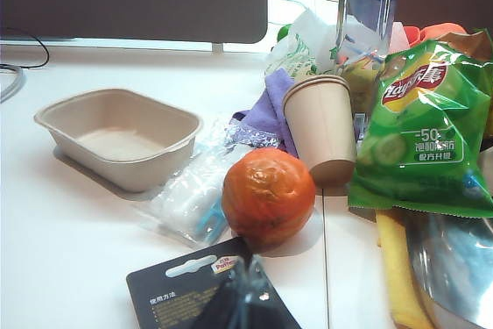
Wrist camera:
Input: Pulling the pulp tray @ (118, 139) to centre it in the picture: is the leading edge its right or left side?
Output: Right
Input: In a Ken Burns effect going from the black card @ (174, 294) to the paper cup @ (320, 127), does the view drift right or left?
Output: Right
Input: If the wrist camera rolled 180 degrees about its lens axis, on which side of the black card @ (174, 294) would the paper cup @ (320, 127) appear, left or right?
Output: Left
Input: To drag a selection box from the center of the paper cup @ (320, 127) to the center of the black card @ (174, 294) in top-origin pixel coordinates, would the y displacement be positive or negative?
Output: Positive
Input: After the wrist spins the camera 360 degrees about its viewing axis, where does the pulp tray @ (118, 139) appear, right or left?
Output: Left
